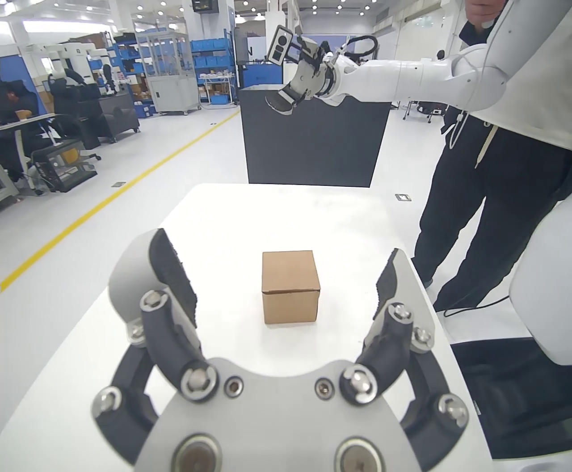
Could you estimate how much farther the spot at pixel column 339, row 109 is from the camera than the spot at pixel column 405, row 341 (mm)? Answer: 950
The spot at pixel column 429, row 22 farther than the spot at pixel column 153, row 143 by (mm)? Answer: 1146
Where along the depth axis is the spot at pixel column 122, row 232, counting from the camera (mm)? Answer: 1681
Could you estimate how far the spot at pixel column 405, row 343 is from the camera (mm)? Answer: 71
Give me the range from the camera to the spot at pixel column 433, row 78. Measure in mm. Answer: 432
How far is the spot at pixel column 405, row 341 away from the spot at pixel column 433, row 78 (mm)? Answer: 602
